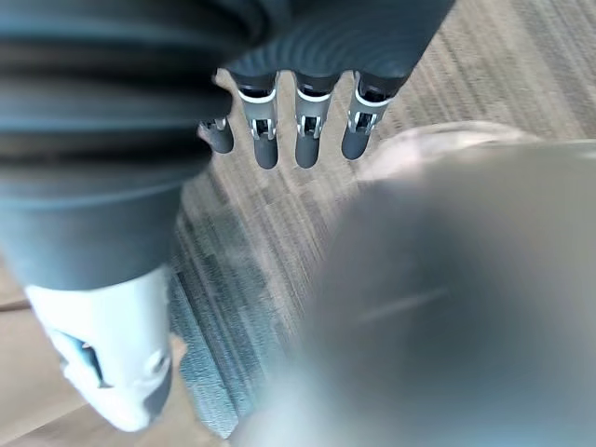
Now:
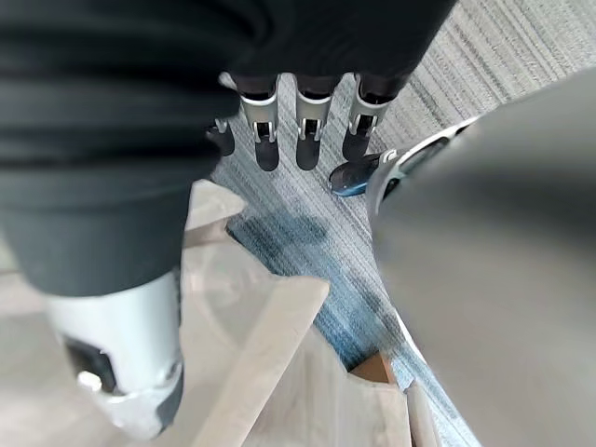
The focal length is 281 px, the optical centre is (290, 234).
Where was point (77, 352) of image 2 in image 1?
on the gripper
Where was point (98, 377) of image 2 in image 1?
on the gripper
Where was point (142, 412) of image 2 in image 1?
on the gripper
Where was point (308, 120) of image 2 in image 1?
on the gripper
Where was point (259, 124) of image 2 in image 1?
on the gripper
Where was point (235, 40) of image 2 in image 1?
on the gripper
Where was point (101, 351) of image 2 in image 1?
on the gripper
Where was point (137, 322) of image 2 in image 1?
on the gripper
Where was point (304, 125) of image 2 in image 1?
on the gripper
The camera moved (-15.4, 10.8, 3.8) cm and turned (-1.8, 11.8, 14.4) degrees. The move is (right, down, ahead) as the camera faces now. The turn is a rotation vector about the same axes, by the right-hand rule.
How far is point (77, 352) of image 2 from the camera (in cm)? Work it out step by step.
Match in image 1: it moves with the camera, so can't triangulate
Depth ~ 6.2 cm
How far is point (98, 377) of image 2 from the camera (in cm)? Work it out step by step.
Match in image 1: it moves with the camera, so can't triangulate
Depth ~ 6.4 cm
